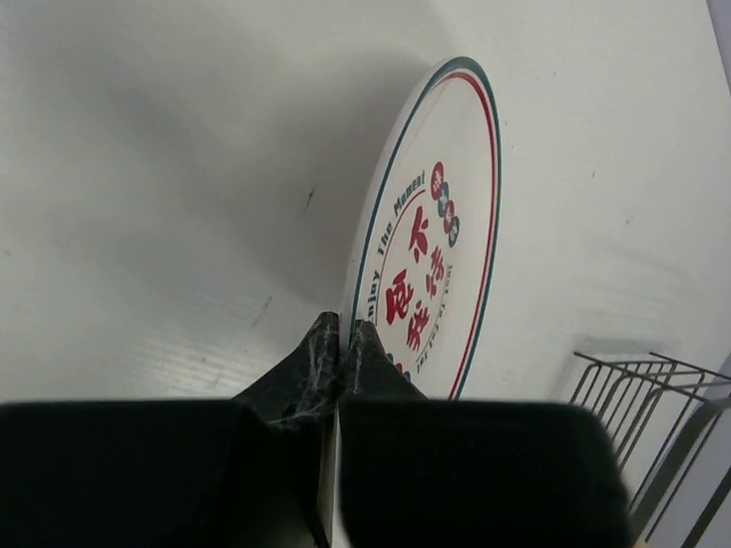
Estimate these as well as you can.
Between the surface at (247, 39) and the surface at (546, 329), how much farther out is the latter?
about 8 inches
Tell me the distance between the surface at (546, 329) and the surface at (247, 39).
about 12 inches
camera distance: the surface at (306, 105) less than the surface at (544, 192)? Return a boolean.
true
